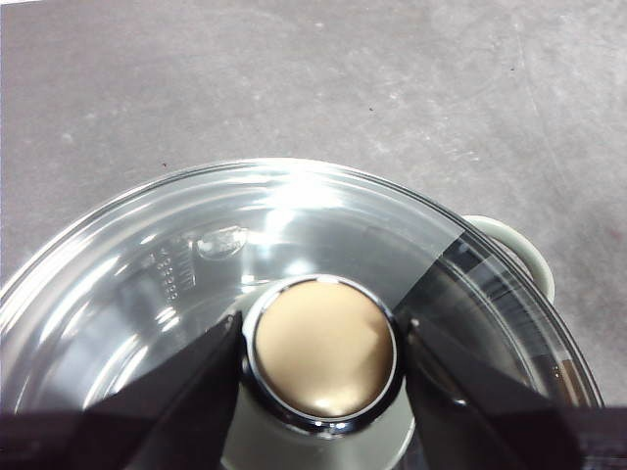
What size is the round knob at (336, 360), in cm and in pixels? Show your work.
Actual size ~ 3.7 cm
Edge pixels: (275, 298), (375, 399)
Size in the image = sqrt((375 - 275)**2 + (399 - 298)**2) = 142 px
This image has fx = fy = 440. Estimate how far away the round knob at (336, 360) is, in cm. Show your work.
Depth = focal length * actual size / size in the image = 440 * 3.7 / 142 = 11.5 cm
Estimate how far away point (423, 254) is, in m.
0.230
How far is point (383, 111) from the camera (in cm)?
49.2
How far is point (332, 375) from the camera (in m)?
0.112
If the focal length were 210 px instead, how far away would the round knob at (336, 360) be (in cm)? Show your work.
Depth = focal length * actual size / size in the image = 210 * 3.7 / 142 = 5.5 cm
